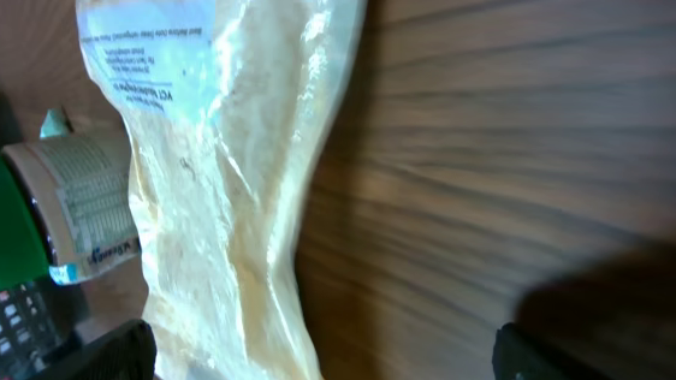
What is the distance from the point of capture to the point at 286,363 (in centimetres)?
14.2

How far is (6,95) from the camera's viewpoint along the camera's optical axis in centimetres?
44.8

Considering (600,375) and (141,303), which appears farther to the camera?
(141,303)

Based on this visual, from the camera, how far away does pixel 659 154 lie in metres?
0.069

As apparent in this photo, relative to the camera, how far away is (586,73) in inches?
2.85

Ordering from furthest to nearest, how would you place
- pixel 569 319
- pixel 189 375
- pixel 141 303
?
1. pixel 141 303
2. pixel 189 375
3. pixel 569 319

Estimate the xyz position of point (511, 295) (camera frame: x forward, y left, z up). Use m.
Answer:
(0.095, -0.042, -0.026)

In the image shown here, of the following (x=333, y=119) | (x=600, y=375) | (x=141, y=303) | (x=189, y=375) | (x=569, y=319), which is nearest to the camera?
(x=600, y=375)

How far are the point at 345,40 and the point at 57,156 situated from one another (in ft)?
0.528

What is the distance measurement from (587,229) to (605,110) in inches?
0.94

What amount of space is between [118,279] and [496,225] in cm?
36.2

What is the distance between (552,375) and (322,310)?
0.303 ft

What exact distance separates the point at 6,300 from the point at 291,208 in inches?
20.28

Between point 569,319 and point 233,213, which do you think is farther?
point 233,213

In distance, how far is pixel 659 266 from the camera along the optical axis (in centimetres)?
7.4

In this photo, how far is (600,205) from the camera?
77mm

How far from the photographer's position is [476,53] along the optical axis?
0.084 m

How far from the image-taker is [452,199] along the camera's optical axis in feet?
0.323

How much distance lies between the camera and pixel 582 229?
80 mm

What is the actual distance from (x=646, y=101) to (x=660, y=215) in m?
0.021

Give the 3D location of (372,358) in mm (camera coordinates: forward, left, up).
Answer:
(139, -12, -61)

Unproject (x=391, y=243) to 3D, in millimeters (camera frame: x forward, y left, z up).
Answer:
(117, -16, -16)

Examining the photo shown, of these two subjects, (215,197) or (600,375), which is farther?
(215,197)
